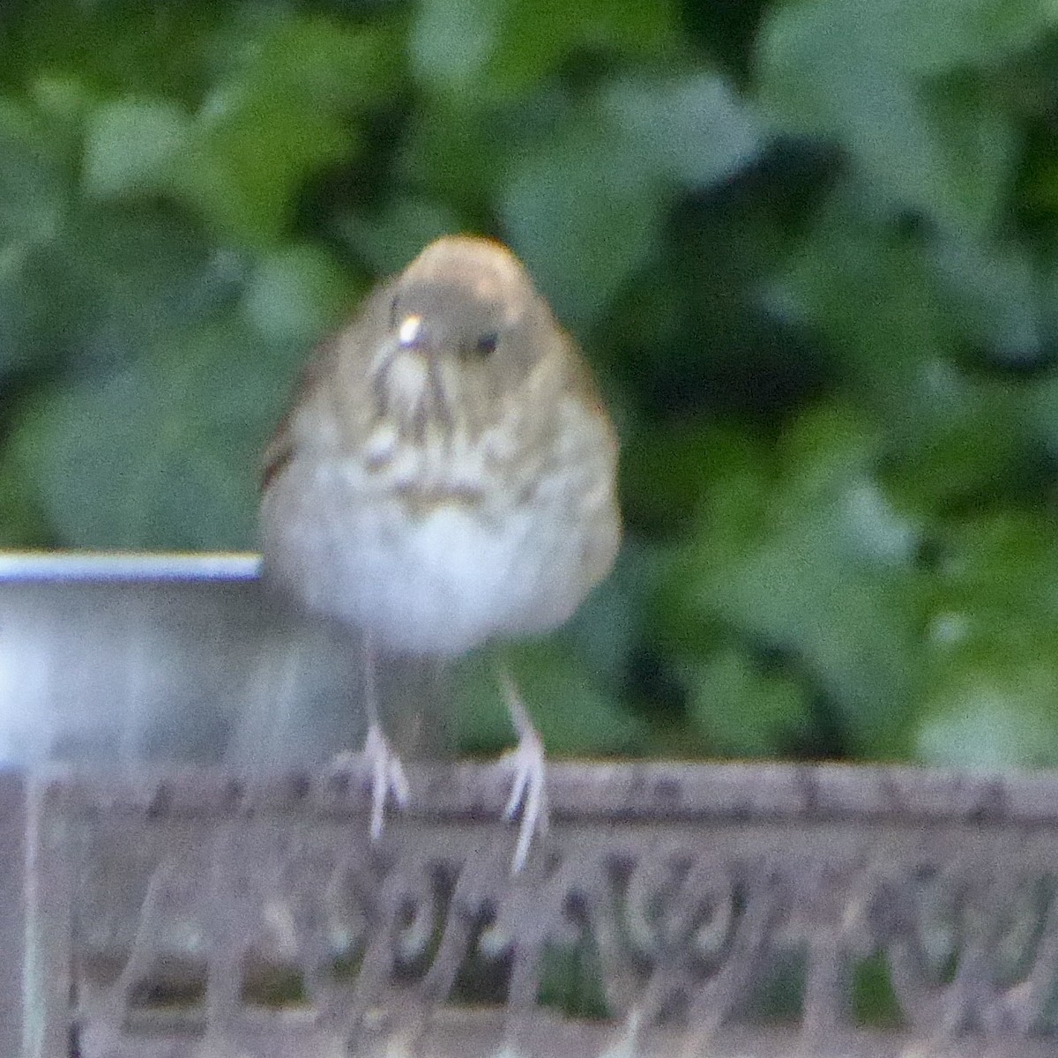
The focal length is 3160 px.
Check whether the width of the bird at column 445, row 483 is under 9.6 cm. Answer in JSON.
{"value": true}
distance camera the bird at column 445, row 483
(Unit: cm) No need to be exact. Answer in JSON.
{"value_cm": 61}
